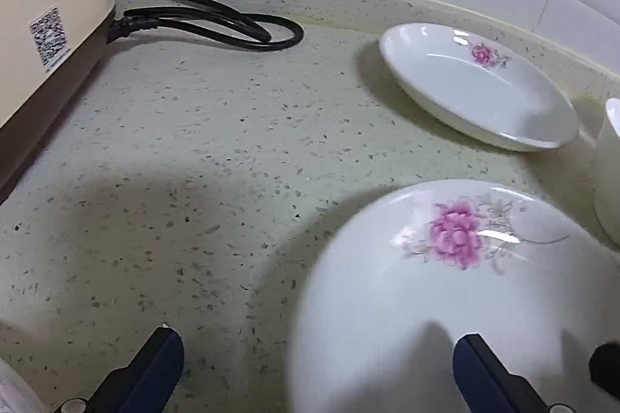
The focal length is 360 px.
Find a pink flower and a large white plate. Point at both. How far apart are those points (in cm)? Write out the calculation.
Pink flower: at (452, 233), depth ≈ 14.3 cm
Large white plate: at (478, 87), depth ≈ 25.0 cm
Offset in the image plane ≈ 13.4 cm
Depth offset = 25.0 − 14.3 = 10.7 cm
Total distance = √(offset in the image plane² + depth offset²) = √(13.4² + 10.7²) = 17.1 cm
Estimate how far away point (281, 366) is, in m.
0.119
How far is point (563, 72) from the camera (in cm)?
27.1
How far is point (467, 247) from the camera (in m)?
0.144
